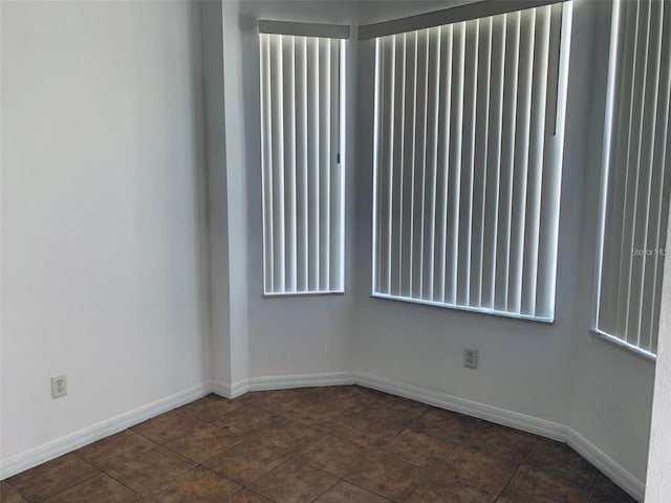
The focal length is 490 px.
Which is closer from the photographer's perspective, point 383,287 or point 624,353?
point 624,353

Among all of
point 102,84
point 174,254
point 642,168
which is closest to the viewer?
point 642,168

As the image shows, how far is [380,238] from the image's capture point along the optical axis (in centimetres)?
304

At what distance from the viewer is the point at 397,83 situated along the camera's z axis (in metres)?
2.86

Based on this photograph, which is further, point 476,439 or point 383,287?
point 383,287

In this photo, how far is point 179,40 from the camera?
274 cm

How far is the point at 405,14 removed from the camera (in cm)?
281

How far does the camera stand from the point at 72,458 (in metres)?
2.31

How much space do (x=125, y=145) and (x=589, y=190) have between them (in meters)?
2.30

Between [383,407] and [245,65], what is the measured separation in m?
2.18

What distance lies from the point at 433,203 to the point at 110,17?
6.31ft

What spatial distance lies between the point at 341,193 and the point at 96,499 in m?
2.02

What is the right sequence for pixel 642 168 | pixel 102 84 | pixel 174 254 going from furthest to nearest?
pixel 174 254 → pixel 102 84 → pixel 642 168

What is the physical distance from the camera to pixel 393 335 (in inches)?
120

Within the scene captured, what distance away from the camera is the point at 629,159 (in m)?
2.07

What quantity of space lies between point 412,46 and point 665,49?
4.18 ft

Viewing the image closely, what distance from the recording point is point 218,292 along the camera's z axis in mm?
2988

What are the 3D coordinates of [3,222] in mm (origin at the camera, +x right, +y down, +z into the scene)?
(-1392, -121, 2047)

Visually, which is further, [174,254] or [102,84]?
[174,254]

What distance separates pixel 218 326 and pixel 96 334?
74cm

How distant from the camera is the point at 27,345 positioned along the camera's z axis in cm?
217

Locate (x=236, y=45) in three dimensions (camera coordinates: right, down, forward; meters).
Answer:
(-0.57, -1.19, 2.82)

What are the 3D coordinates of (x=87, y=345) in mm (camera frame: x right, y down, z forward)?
(-1228, 465, 2418)
